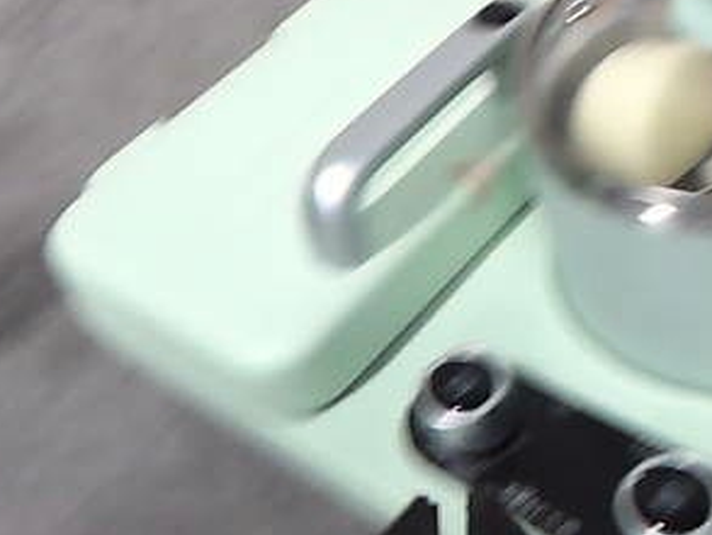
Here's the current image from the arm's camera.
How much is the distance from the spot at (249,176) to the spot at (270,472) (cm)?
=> 12.7
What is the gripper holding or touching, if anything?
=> nothing that can be seen
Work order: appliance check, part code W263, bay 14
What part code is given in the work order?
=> W263
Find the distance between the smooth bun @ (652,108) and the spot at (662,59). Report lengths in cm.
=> 2.1
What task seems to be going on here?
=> The robot seems to be working at a mint-green appliance with a round, pale item in its pot.
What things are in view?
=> mint-green appliance, silver handle, dark knobs, pot, pale round item, grey surface
